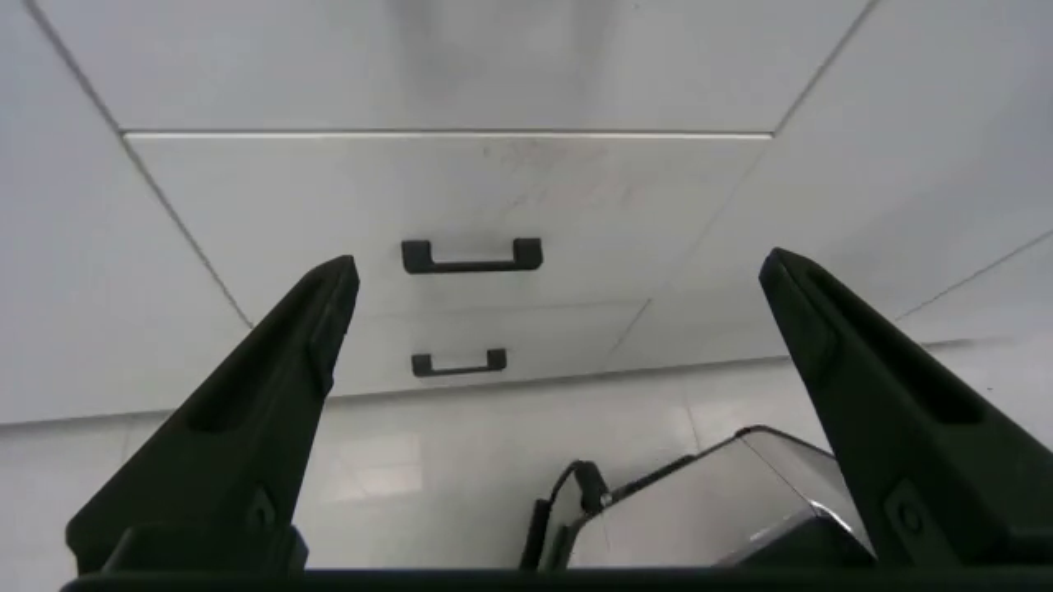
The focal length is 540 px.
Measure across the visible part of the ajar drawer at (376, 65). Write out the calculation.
Real span ≈ 36.5 cm
Opposite edges: (79, 65), (820, 65)
Span in the image = 820 − 79 = 741 px
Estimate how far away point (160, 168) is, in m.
0.276
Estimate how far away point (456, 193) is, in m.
0.334
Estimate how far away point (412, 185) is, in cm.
32.1
